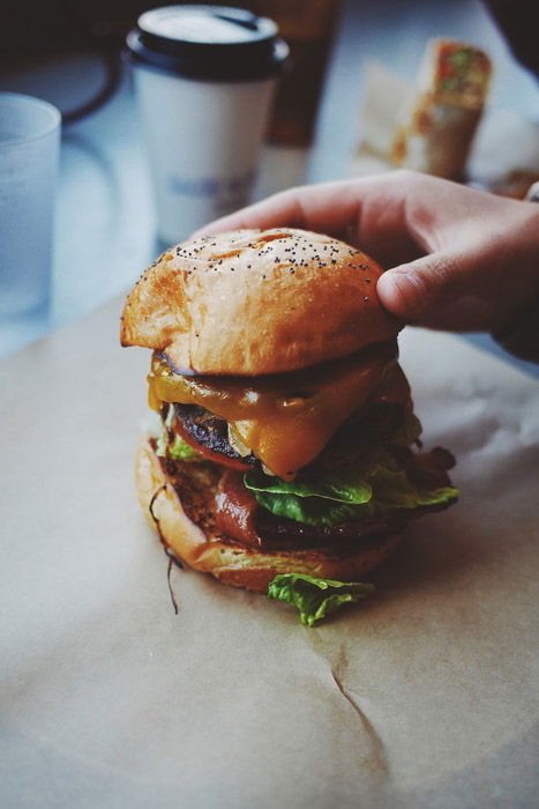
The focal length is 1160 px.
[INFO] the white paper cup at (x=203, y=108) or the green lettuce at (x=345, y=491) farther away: the white paper cup
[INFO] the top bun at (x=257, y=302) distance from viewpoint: 41 centimeters
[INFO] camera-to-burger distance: 41 centimeters
